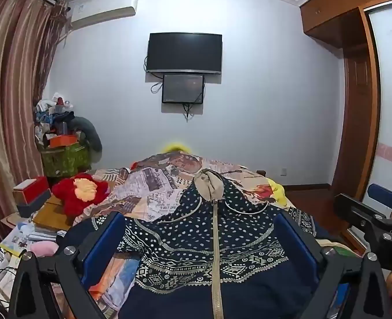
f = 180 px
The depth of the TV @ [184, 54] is 1.55m.
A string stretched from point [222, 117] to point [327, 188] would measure 1.87m.
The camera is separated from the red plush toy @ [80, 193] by 0.66m.
